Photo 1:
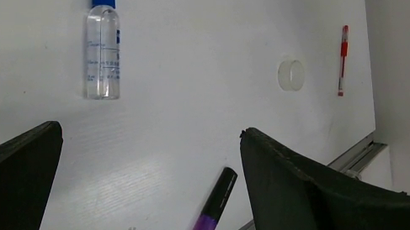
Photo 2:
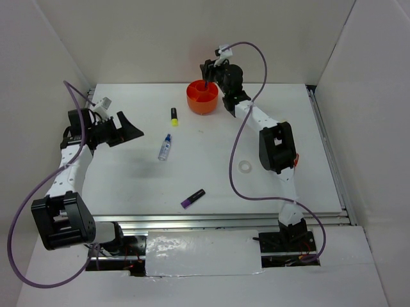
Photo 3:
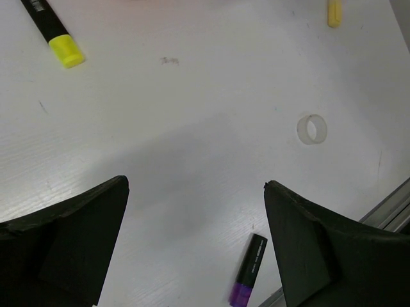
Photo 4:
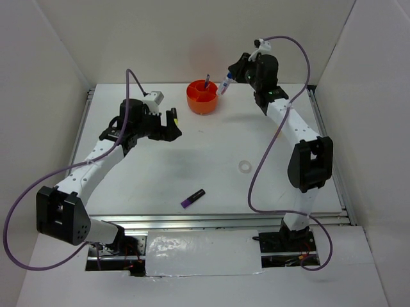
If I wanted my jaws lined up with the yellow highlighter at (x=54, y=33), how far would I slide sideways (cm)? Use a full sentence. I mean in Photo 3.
To line the gripper up with the yellow highlighter at (x=54, y=33), it needs to move 17.4 cm to the left.
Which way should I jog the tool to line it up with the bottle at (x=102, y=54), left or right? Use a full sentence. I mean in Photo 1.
With respect to the fingers, the bottle at (x=102, y=54) is located on the left.
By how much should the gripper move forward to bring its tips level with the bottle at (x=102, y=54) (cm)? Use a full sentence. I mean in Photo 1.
Only counting the approach direction, the bottle at (x=102, y=54) is forward of the fingertip plane by 14.5 cm.
